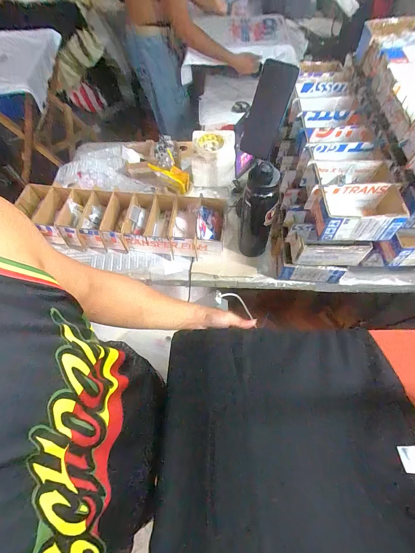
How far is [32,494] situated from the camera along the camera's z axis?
19.3 cm

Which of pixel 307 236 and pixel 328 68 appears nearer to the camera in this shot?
pixel 307 236

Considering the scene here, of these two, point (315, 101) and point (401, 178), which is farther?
point (315, 101)

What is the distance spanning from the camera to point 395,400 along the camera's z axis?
0.42 meters

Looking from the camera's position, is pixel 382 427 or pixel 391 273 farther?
pixel 391 273

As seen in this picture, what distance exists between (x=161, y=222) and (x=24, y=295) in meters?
0.61

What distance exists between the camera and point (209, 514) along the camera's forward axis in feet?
1.24

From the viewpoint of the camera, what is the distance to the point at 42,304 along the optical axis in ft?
0.73

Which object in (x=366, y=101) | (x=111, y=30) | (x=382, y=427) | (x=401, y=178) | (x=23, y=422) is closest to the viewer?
(x=23, y=422)

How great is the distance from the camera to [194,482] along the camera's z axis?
1.324 feet

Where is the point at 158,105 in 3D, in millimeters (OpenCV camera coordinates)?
(-272, -952, 1463)

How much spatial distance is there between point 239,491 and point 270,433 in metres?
0.09

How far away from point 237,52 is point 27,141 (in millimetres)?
1395

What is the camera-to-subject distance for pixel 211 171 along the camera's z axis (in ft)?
2.80

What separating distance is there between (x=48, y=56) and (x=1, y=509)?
6.594 feet

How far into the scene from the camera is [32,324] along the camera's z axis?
0.21 meters

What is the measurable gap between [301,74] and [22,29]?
1476mm

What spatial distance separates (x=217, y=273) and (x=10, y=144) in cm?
183.8

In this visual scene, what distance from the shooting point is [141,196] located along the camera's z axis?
786 mm

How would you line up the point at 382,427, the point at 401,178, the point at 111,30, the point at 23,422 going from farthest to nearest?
1. the point at 111,30
2. the point at 401,178
3. the point at 382,427
4. the point at 23,422

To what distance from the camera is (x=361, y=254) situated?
0.59m

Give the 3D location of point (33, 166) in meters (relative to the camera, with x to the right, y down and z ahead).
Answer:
(-1.185, -0.749, 1.787)

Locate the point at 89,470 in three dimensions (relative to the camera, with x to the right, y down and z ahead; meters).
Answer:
(-0.119, 0.196, 0.265)
